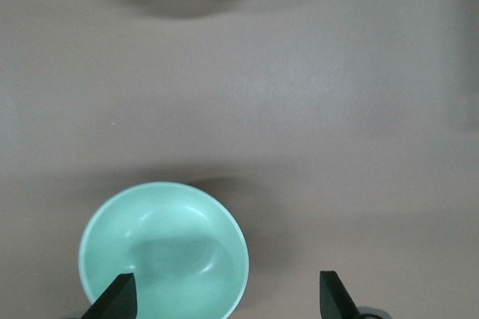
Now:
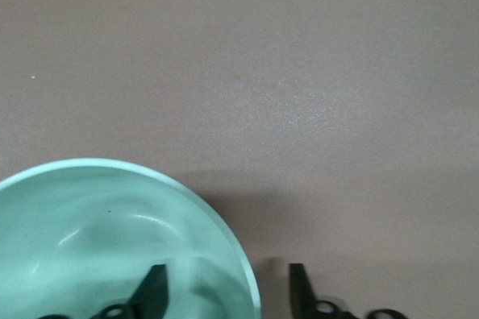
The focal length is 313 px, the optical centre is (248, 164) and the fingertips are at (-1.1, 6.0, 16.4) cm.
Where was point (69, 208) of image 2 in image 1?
[144, 202]
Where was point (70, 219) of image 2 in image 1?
[143, 208]
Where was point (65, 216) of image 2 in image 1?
[141, 206]
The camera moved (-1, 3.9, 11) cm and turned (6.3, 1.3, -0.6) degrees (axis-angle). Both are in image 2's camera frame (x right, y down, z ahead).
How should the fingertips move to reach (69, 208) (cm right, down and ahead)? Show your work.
Same point in image 1: (144, 202)
Lens distortion: small
With the camera's turn undone = (144, 202) rotated by (-6.3, -1.3, 0.6) degrees = (133, 237)
Shift in x = 133 − 69 = 64 px
Pixels from centre = 133 − 248 = -115 px
Depth = (focal length × move right − pixels from centre × move ahead) ÷ shift = (313 × (-1) − (-115) × 11) ÷ 64 = (-313 − (-1265)) ÷ 64 = 952 ÷ 64 = 14.9 cm
Right of the camera = (x − centre x) × depth ÷ focal length = (69 − 248) × 14.9 ÷ 313 = -8.5 cm
Down from the camera = (y − centre y) × depth ÷ focal length = (208 − 164) × 14.9 ÷ 313 = 2.1 cm
Offset = (right, down, depth) − fingertips = (-8.5, 2.1, 14.9) − (-1.1, 6.0, 16.4) = (-7.4, -3.9, -1.5) cm
Between the fingers? no
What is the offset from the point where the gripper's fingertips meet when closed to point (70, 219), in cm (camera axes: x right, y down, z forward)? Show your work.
Same point in image 1: (143, 208)
Lens distortion: small
With the camera's turn undone = (143, 208) rotated by (-6.3, -1.3, 0.6) degrees = (132, 243)
Shift in x = 132 − 70 = 62 px
Pixels from centre = 132 − 248 = -116 px
Depth = (focal length × move right − pixels from centre × move ahead) ÷ shift = (313 × (-1) − (-116) × 11) ÷ 62 = (-313 − (-1276)) ÷ 62 = 963 ÷ 62 = 15.5 cm
Right of the camera = (x − centre x) × depth ÷ focal length = (70 − 248) × 15.5 ÷ 313 = -8.8 cm
Down from the camera = (y − centre y) × depth ÷ focal length = (219 − 164) × 15.5 ÷ 313 = 2.7 cm
Offset = (right, down, depth) − fingertips = (-8.8, 2.7, 15.5) − (-1.1, 6.0, 16.4) = (-7.7, -3.3, -0.9) cm
Between the fingers? no
